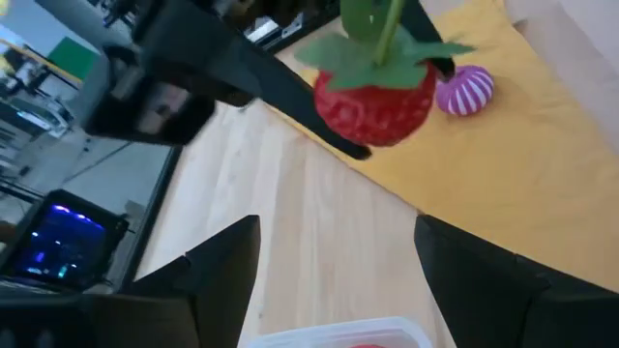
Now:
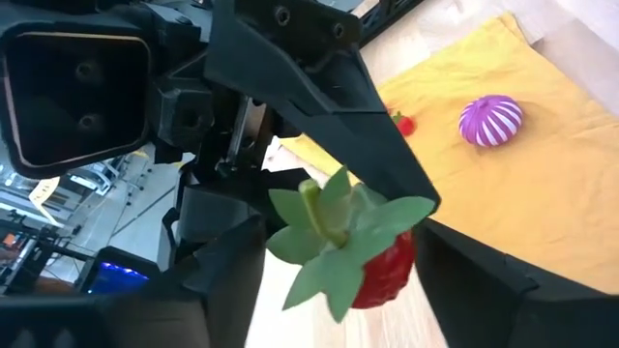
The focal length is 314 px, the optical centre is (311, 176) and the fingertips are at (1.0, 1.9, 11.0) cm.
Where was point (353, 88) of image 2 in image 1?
out of view
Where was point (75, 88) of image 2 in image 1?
out of view
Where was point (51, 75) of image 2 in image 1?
out of view
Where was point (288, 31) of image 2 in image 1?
out of view
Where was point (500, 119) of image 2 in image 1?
[473, 88]
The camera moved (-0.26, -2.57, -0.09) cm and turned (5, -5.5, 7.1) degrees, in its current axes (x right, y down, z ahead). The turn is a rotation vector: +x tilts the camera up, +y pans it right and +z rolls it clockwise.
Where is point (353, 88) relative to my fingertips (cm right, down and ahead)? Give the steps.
Same point in image 1: out of view, so can't triangulate
Depth: about 10.4 cm
Right of the camera = (x - centre x) * depth / focal length = (353 - 311) * 10.4 / 314 = 1.4 cm
Down from the camera = (y - centre y) * depth / focal length = (88 - 176) * 10.4 / 314 = -2.9 cm
Offset = (right, down, depth) - fingertips = (1.4, -2.9, 10.4) - (1.0, 1.9, 11.0) = (0.4, -4.8, -0.6) cm
Between the fingers? no
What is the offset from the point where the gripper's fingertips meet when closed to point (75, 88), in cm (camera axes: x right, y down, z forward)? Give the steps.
Same point in image 1: out of view, so can't triangulate
Depth: about 9.8 cm
Right of the camera = (x - centre x) * depth / focal length = (75 - 311) * 9.8 / 314 = -7.4 cm
Down from the camera = (y - centre y) * depth / focal length = (88 - 176) * 9.8 / 314 = -2.7 cm
Offset = (right, down, depth) - fingertips = (-7.4, -2.7, 9.8) - (1.0, 1.9, 11.0) = (-8.4, -4.6, -1.2) cm
Between the fingers? no
